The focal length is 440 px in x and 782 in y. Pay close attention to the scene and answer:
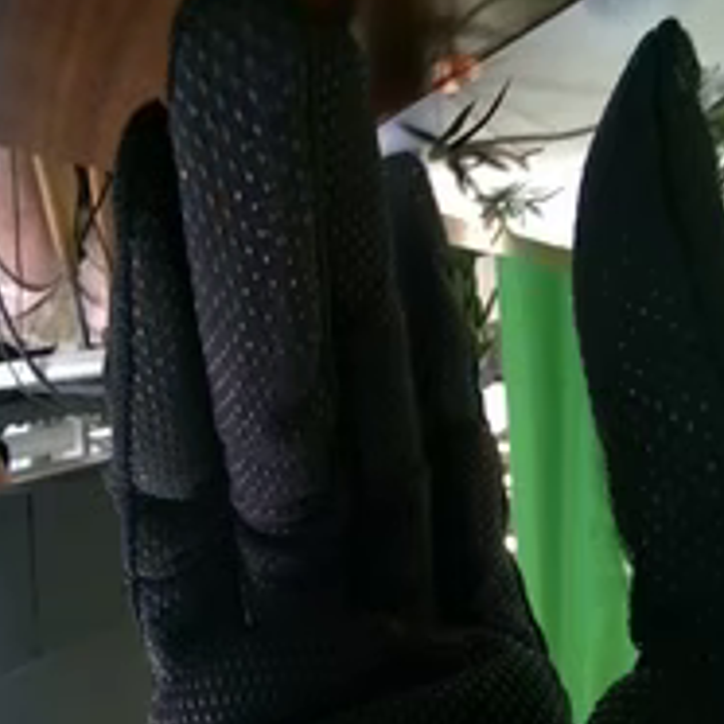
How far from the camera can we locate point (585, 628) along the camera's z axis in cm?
133.7

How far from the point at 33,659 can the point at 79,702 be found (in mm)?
78

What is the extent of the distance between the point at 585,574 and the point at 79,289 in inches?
53.76

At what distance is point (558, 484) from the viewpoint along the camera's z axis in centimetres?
139.3

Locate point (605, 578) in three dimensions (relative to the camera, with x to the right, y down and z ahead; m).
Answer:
(0.709, 0.356, 1.298)

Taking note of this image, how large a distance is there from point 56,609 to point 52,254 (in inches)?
11.66

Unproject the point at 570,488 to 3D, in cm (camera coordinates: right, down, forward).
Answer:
(63.8, 22.0, 136.9)

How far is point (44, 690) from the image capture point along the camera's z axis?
60.5 centimetres

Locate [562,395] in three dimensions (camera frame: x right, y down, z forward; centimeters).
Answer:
(62.0, 5.9, 138.7)

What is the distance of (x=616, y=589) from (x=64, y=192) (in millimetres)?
1439

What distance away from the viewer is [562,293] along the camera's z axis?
138.2cm

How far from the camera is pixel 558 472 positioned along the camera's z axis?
4.571 ft

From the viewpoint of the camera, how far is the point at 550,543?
1.408 m

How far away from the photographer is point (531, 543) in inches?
56.78

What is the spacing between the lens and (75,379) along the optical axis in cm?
56.0

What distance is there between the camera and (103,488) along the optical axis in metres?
0.677
